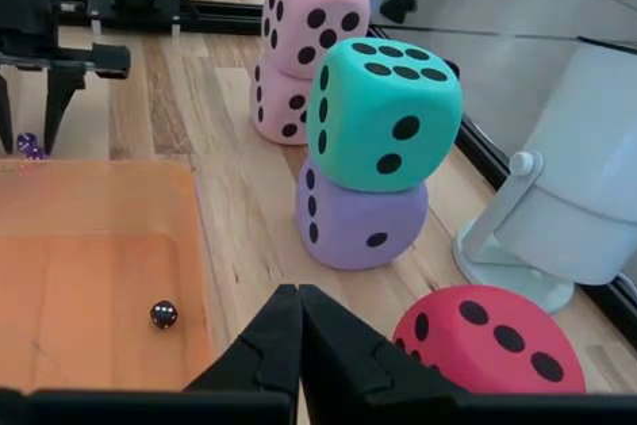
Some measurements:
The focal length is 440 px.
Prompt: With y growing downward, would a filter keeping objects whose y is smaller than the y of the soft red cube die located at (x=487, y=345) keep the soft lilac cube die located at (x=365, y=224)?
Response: yes

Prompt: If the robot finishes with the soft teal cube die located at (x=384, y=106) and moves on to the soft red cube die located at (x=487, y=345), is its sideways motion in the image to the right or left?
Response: right

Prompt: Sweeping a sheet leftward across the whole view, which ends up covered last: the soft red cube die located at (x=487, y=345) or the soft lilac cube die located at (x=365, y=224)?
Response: the soft lilac cube die

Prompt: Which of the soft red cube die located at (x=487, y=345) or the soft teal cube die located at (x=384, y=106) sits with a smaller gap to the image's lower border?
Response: the soft red cube die

